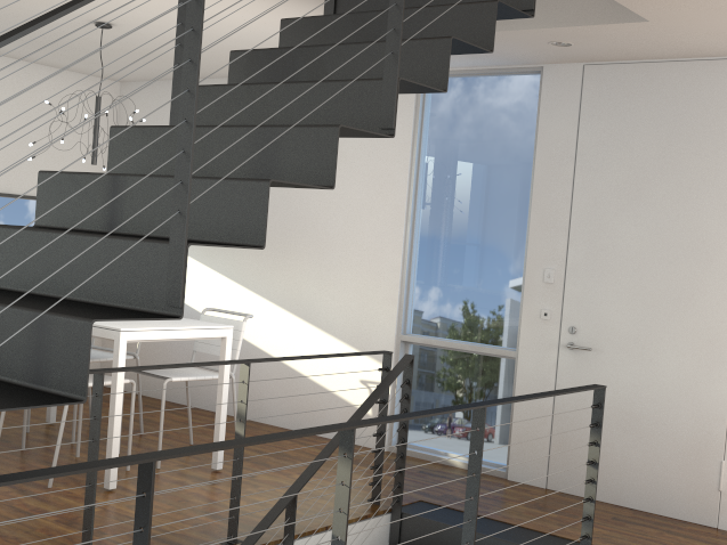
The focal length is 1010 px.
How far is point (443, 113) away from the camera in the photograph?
5.73m

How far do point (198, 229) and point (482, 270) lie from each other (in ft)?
10.4

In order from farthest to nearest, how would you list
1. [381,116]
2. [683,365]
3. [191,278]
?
[191,278] → [683,365] → [381,116]

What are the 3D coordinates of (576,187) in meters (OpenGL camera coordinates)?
(1.09, 0.43, -5.14)

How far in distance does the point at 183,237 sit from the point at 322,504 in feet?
8.50

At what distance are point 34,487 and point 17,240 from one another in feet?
7.21

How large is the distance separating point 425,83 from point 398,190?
2.77 meters

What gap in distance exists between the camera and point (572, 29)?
4.41m

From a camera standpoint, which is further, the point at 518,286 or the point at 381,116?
the point at 518,286

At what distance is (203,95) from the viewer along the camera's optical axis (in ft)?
10.8

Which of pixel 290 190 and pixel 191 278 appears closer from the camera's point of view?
pixel 290 190

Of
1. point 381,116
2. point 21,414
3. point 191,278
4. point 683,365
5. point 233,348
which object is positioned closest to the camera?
point 381,116

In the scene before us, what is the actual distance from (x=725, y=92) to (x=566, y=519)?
212 cm

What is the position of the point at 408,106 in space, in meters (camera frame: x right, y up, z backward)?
(0.26, 0.95, -5.80)

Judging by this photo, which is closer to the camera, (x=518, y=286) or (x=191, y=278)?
(x=518, y=286)

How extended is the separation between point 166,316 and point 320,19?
1.73 metres

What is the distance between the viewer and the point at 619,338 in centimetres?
498

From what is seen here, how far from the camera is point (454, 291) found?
566 centimetres

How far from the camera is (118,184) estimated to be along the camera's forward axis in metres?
2.77

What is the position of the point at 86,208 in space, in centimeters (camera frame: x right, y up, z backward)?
(-78, 18, -285)

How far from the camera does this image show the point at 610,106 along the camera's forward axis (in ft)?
16.5

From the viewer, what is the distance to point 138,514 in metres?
2.16

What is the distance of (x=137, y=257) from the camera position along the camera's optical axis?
7.68 ft
